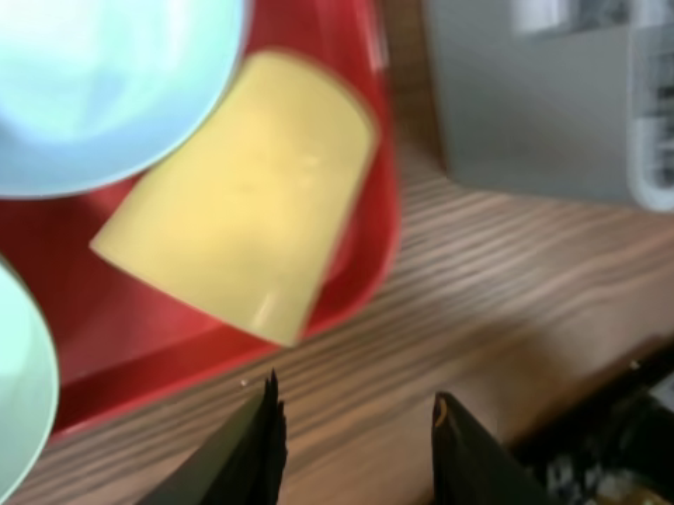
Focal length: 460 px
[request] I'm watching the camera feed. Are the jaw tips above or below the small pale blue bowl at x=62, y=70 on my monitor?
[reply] below
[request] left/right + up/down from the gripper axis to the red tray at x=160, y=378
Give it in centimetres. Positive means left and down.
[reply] [+8.1, +5.7]
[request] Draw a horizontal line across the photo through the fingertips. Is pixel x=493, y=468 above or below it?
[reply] below
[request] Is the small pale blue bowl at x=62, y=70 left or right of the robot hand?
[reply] left
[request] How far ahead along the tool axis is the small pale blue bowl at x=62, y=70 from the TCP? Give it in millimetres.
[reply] 94
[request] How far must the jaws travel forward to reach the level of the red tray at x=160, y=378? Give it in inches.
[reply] 3.0
